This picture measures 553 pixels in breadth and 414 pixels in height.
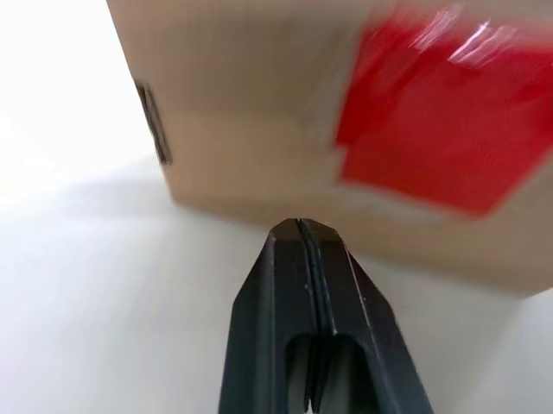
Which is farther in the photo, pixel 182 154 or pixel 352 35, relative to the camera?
pixel 182 154

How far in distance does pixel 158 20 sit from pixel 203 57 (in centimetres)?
1.4

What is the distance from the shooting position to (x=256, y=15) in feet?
0.245

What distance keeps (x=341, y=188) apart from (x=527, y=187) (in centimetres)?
4.5

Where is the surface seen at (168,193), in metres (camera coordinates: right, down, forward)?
(-0.046, -0.006, 0.145)

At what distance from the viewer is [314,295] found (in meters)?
0.062

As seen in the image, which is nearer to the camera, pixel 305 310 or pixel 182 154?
pixel 305 310

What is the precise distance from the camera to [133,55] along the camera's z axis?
0.095 m

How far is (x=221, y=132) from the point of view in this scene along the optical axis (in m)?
0.101

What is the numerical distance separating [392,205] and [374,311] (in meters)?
0.043

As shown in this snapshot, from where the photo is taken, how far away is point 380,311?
0.062 meters

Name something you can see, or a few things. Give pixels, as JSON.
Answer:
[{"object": "red tape", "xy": [441, 129]}]

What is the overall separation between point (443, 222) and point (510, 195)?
0.70 inches

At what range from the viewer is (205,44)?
0.084 m

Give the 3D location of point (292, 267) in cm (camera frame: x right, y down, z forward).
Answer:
(0.3, 1.2, 6.7)

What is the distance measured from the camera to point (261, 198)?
0.370ft

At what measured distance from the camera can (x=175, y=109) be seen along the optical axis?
0.103m
